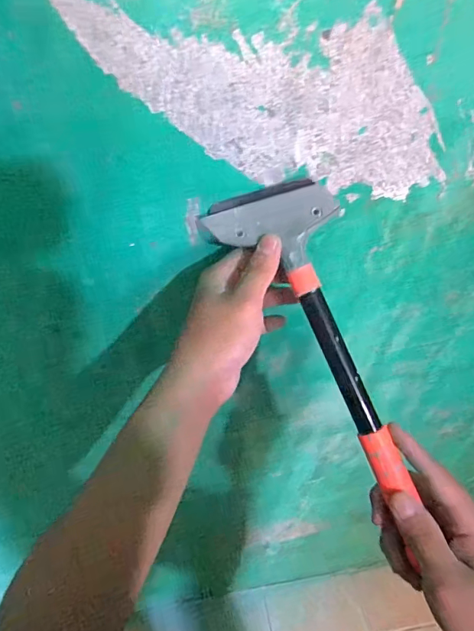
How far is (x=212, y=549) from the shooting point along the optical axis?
135.6cm

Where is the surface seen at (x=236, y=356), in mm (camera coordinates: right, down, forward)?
(0, 29, 311)

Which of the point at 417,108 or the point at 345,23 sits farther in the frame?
the point at 417,108

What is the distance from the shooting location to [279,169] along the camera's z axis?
33.8cm

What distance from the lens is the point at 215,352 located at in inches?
12.09

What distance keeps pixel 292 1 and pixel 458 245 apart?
28.7cm

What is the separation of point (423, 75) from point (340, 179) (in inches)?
3.53

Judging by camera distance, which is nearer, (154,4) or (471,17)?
(154,4)

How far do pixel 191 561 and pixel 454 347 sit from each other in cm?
114.7

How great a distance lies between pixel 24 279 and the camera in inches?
14.43

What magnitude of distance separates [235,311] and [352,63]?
0.606 ft

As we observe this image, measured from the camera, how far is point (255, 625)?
1.320m

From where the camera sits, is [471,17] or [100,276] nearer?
[471,17]

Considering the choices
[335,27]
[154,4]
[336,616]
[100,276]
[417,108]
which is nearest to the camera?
[154,4]

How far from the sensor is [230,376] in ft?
1.035

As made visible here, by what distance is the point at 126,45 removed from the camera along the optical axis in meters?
0.259

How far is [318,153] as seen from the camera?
0.334m

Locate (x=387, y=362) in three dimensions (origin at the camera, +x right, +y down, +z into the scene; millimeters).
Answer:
(196, 61, 567)

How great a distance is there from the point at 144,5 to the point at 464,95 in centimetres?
23.3

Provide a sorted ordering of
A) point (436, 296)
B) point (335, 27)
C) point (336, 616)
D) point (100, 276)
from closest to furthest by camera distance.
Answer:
point (335, 27)
point (100, 276)
point (436, 296)
point (336, 616)

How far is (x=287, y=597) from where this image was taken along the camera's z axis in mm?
1333

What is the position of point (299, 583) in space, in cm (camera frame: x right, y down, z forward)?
(19.1, 82.2, 133.1)

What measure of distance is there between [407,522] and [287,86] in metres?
0.317
